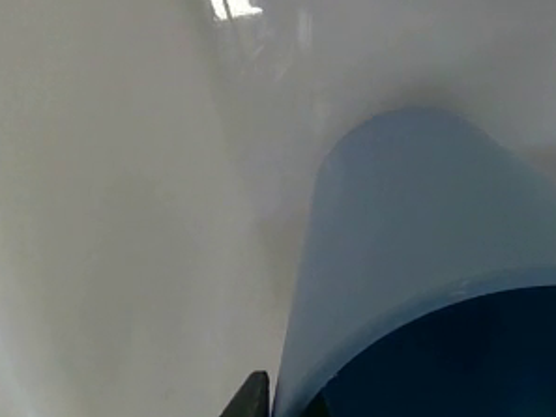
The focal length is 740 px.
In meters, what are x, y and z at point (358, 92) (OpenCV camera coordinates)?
(0.025, -0.035, 0.234)

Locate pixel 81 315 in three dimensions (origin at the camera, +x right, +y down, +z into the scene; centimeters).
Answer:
(-3.8, 2.1, 14.4)

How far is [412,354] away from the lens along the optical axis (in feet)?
0.672

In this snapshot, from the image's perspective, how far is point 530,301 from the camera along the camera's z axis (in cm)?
19.2

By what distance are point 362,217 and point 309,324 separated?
34 millimetres

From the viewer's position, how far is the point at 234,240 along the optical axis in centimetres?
24.6

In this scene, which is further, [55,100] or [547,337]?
[547,337]

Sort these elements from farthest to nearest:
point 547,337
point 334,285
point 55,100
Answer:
point 547,337
point 55,100
point 334,285

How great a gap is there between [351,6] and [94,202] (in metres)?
0.108

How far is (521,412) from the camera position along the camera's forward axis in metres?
0.171

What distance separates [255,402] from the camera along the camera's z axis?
12.2 cm

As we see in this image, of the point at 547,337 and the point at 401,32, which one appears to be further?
the point at 401,32

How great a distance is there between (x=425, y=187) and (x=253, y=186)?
0.348 feet

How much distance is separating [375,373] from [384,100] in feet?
0.288

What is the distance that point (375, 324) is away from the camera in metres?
0.102

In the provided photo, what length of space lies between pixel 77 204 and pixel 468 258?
0.081m

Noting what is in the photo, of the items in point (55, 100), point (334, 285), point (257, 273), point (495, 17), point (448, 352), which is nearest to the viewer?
point (334, 285)

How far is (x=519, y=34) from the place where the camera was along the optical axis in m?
0.225

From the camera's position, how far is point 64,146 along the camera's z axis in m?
0.149

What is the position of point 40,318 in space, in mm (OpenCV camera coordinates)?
(-43, 20, 134)

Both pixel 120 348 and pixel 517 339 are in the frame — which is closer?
pixel 120 348

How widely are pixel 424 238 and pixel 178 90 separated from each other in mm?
122

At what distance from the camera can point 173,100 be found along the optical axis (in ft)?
0.715
